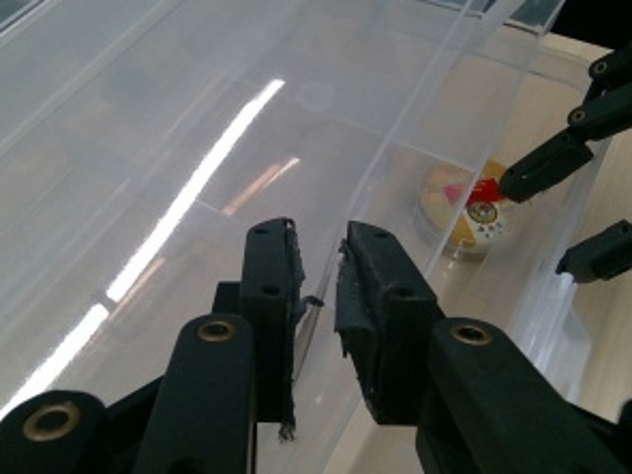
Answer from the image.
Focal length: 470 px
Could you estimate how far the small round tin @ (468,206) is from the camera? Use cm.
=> Roughly 30.2 centimeters.
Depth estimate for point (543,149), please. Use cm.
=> Roughly 23.5 centimeters.
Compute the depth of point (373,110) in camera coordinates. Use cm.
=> Roughly 31.6 centimeters.
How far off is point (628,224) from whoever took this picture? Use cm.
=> Roughly 19.8 centimeters.
